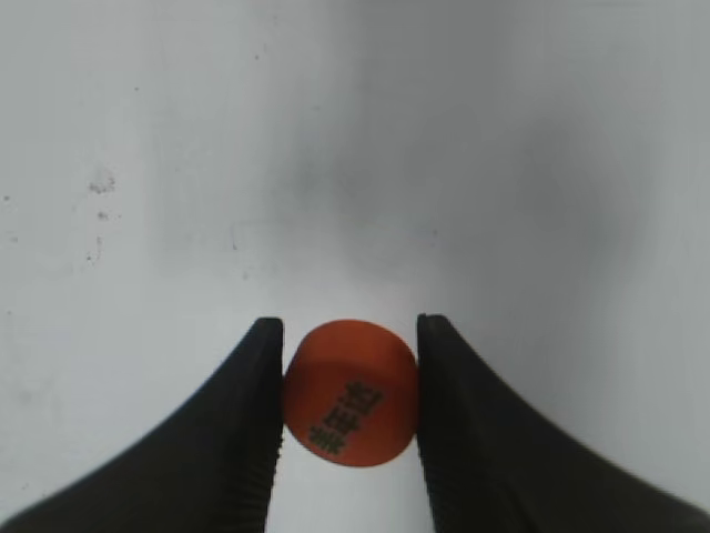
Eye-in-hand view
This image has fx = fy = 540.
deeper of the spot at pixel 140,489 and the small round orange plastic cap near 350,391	the small round orange plastic cap near 350,391
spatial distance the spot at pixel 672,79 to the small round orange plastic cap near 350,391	11.8 centimetres
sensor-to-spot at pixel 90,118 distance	14.9 centimetres
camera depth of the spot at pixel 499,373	16.2 centimetres
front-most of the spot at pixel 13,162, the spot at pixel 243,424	the spot at pixel 243,424
